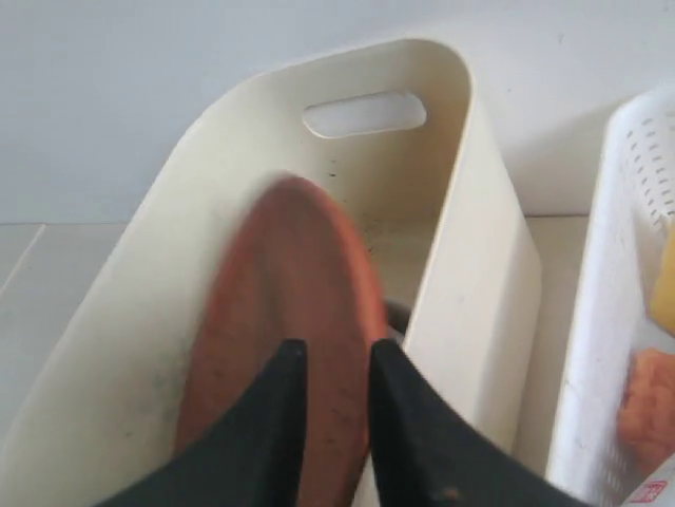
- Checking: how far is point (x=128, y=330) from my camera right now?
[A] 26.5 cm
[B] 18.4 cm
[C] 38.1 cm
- A
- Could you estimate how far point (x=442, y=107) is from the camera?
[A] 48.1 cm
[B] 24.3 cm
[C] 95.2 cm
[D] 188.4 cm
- B
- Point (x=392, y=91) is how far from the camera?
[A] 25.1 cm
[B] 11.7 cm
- A
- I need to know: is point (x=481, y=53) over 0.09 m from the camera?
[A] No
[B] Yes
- B
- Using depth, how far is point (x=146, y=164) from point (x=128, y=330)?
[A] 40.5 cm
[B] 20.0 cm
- B
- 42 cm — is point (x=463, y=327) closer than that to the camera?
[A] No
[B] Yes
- B
